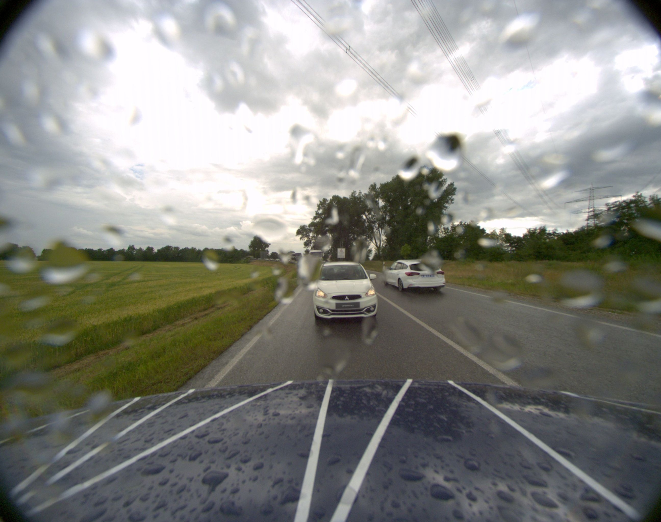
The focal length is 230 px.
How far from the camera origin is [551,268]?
26.1 meters

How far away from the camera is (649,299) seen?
783 cm

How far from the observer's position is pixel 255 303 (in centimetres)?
898

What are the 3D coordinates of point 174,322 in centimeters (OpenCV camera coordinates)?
(-623, 231, 918)

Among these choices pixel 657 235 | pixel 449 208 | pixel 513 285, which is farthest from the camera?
pixel 449 208

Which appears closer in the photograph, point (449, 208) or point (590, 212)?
point (590, 212)

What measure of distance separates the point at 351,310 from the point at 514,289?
926 centimetres

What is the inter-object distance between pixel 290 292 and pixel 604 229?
4616 centimetres

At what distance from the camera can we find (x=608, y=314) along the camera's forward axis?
6569 millimetres

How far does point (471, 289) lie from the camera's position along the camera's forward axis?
37.6 feet

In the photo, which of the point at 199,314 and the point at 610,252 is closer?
the point at 199,314

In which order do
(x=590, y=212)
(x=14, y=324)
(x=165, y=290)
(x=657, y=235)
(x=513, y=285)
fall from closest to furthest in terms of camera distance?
(x=14, y=324) → (x=513, y=285) → (x=165, y=290) → (x=657, y=235) → (x=590, y=212)

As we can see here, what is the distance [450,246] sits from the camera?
59.4 m

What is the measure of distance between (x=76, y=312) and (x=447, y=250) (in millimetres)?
64990

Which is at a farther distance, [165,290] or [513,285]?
[165,290]

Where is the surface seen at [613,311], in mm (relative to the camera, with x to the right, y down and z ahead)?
(8394, 1414, 6913)

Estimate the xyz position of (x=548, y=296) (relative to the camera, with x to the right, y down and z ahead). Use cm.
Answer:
(858, 131, 920)

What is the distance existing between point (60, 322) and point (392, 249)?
78.4 m

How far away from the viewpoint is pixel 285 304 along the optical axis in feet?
29.9

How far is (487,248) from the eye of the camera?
45.4 meters

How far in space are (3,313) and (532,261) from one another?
46955 mm

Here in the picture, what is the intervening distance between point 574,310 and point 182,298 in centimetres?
1632

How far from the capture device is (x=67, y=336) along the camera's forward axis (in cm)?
559
